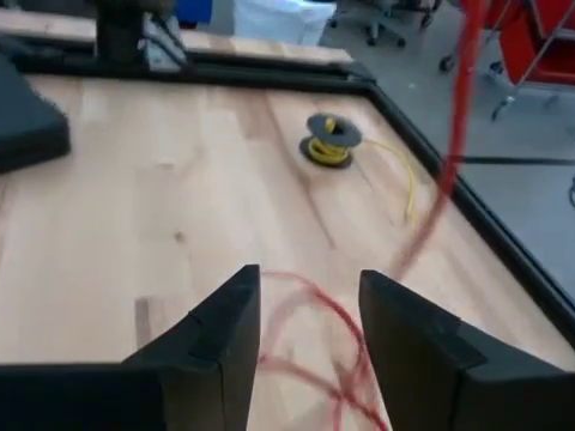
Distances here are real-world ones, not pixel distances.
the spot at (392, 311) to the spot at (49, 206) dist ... 32.4 centimetres
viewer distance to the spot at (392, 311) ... 8.4 centimetres
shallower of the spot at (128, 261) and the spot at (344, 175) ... the spot at (128, 261)
